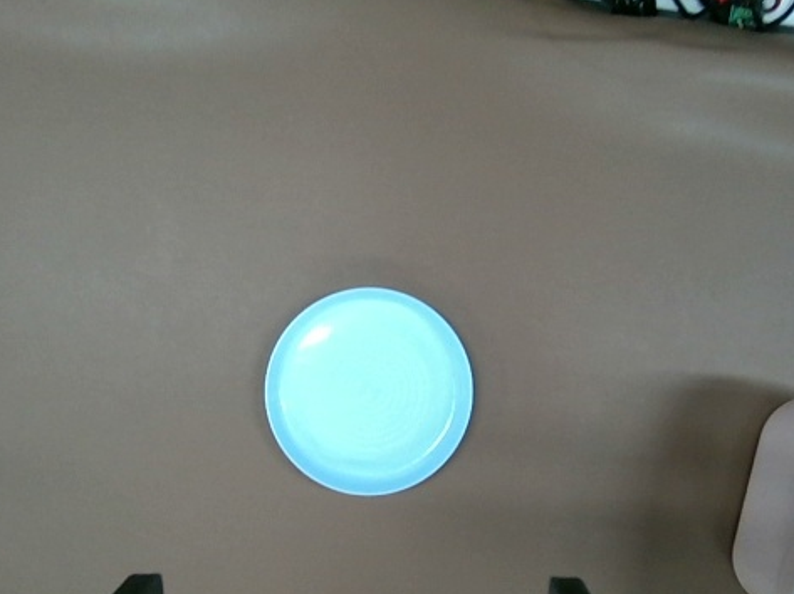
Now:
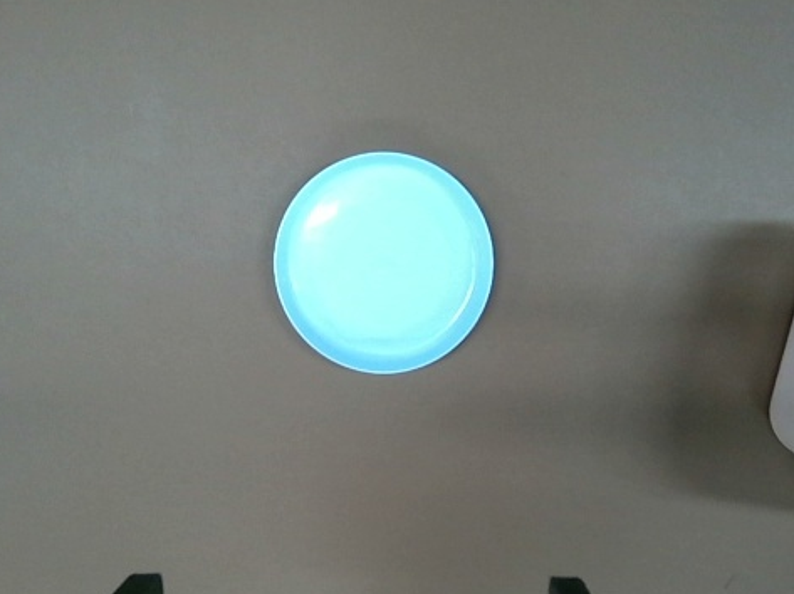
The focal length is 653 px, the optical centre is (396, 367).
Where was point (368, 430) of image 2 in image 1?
[341, 550]
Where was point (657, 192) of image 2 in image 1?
[625, 342]
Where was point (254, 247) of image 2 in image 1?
[248, 364]
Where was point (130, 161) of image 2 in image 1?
[140, 277]
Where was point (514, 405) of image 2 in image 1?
[486, 534]
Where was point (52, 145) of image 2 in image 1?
[70, 256]
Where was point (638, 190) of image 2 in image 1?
[609, 339]
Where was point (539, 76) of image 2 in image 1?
[522, 233]
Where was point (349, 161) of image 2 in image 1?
[345, 294]
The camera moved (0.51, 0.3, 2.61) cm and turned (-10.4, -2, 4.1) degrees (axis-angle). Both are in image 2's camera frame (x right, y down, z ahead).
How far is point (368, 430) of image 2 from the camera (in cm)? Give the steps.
In image 1: (341, 550)
Lens distortion: small
With the camera's turn undone = (341, 550) rotated by (10.4, 2, -4.1) degrees = (374, 429)
Disparity in x = 374 - 368 = 6 px, too small to triangulate
Estimated depth ≈ 59.8 cm
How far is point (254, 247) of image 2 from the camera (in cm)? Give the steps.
In image 1: (248, 364)
Lens distortion: small
With the camera's turn undone = (248, 364) rotated by (10.4, 2, -4.1) degrees = (266, 255)
Disparity in x = 266 - 254 = 12 px
Pixels from centre = 266 - 396 = -130 px
Depth = (focal length × move right - pixels from centre × move ahead) / disparity = (653 × 0.51 - (-130) × 2.61) / 12 = (333.03 - (-339.3)) / 12 = 672.33 / 12 = 56.0 cm
